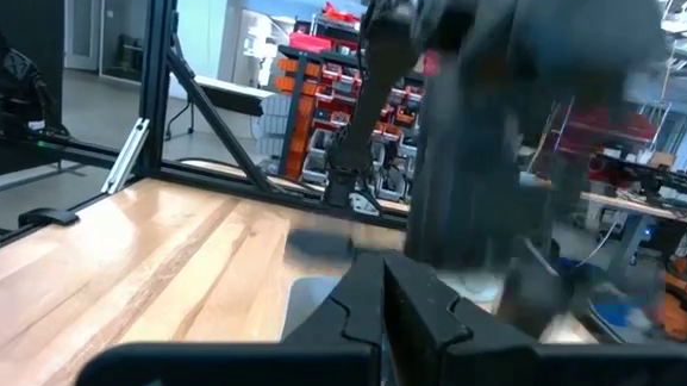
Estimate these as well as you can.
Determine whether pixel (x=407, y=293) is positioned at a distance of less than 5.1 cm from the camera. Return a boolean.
False
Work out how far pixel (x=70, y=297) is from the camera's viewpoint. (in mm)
363 mm
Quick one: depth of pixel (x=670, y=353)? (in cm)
3.5 cm
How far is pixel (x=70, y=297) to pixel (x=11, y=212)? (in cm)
218.5 cm
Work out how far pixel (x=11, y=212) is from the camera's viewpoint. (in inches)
78.1 in
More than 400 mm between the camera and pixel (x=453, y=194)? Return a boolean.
False
